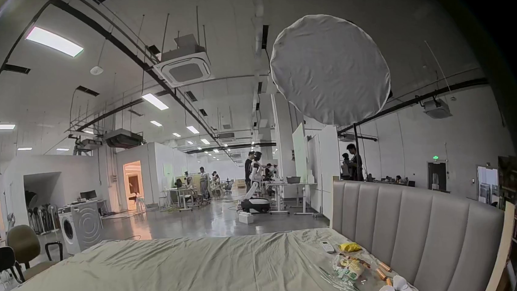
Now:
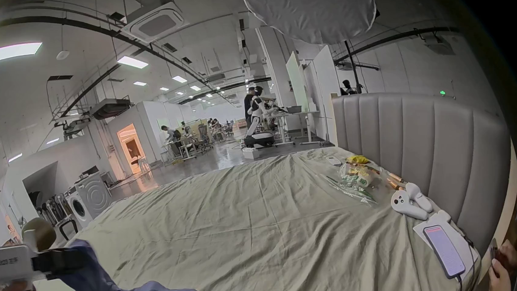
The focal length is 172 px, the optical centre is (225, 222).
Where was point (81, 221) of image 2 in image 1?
[67, 244]
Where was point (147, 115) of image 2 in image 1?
[154, 156]
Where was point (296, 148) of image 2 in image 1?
[290, 218]
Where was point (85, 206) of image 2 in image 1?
[75, 230]
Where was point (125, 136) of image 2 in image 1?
[129, 170]
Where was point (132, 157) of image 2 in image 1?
[131, 193]
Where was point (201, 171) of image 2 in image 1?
[195, 227]
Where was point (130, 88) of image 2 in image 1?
[146, 125]
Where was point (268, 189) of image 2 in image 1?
[262, 273]
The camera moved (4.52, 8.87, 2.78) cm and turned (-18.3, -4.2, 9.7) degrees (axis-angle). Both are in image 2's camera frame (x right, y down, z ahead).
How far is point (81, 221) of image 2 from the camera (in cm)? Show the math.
Same point in image 1: (67, 244)
Lens distortion: too large to triangulate
Depth by eye: about 238.3 cm
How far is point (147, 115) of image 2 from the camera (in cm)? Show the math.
Same point in image 1: (154, 156)
Lens distortion: too large to triangulate
Depth by eye: about 571.2 cm
